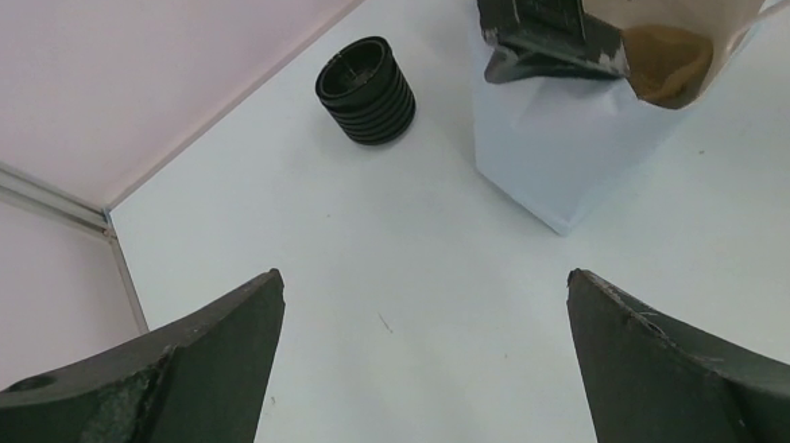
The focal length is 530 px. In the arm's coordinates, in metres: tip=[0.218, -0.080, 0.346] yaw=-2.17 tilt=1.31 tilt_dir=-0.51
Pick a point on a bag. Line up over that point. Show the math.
Bag: pixel (561, 116)
Where the gripper would land: (563, 392)
Gap right in the picture ≈ 0.038 m
Gap up in the picture ≈ 0.136 m
Picture right, in the arm's axes = (cos(yaw), sin(yaw)) = (cos(-2.17), sin(-2.17)) = (-0.564, -0.826)
Picture up, in the arm's axes = (-sin(yaw), cos(yaw)) = (0.826, -0.564)
Move = gap right × picture right + gap up × picture up = 0.038 × (-0.564, -0.826) + 0.136 × (0.826, -0.564) = (0.091, -0.108) m
New position = tip + move = (0.218, -0.080) + (0.091, -0.108) = (0.309, -0.188) m
Length of the move = √(0.091² + (-0.108)²) = 0.141 m
Lined up before moving (within 0.02 m)? 0.141 ≥ 0.02, so no
